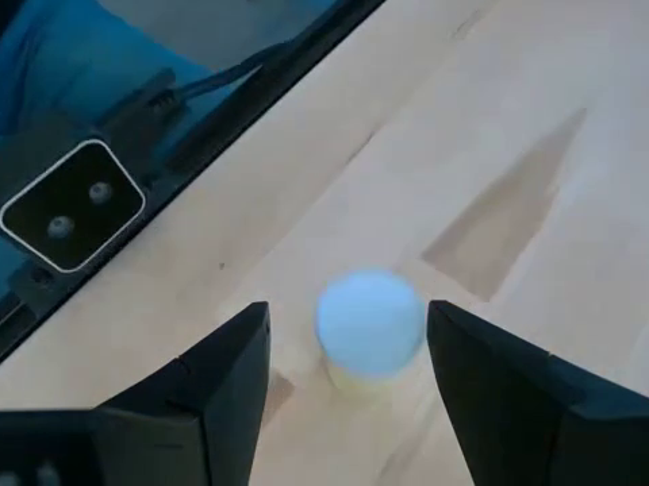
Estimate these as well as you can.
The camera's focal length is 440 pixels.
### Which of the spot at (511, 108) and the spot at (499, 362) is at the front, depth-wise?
The spot at (499, 362)

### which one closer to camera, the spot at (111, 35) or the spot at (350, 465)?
The spot at (350, 465)

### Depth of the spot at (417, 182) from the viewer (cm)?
About 19.4 centimetres

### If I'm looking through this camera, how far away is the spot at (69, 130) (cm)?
About 14.6 centimetres

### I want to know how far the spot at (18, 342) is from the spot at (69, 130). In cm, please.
About 8.8 centimetres

